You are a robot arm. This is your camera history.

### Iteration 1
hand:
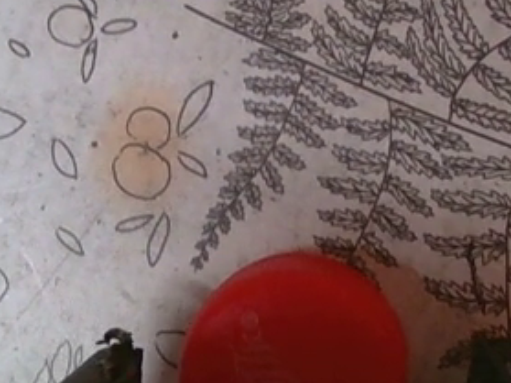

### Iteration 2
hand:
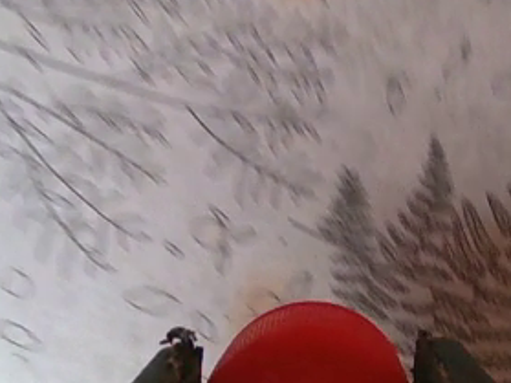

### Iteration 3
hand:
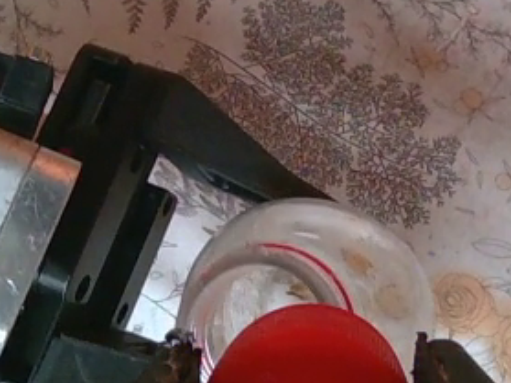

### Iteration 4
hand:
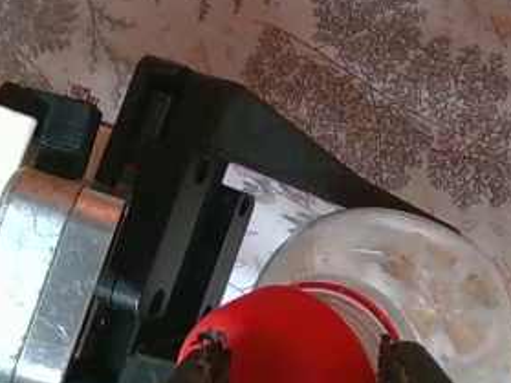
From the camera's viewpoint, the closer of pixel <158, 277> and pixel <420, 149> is pixel <158, 277>.
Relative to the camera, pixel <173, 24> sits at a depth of thirty-nine centimetres.
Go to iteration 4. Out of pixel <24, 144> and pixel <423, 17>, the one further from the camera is pixel <423, 17>.
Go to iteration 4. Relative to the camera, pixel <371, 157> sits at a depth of thirty-four centimetres.
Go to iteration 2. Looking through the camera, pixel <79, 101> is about sixteen centimetres away.
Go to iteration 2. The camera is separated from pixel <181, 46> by sixteen centimetres.
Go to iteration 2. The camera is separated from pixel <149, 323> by sixteen centimetres.
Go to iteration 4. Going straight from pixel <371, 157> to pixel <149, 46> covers fourteen centimetres.
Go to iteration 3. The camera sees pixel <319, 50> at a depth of thirty-seven centimetres.
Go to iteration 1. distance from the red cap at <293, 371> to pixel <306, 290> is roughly one centimetre
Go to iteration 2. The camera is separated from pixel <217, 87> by sixteen centimetres.
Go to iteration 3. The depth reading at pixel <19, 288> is sixteen centimetres.
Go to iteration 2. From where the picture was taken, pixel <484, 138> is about fifteen centimetres away.
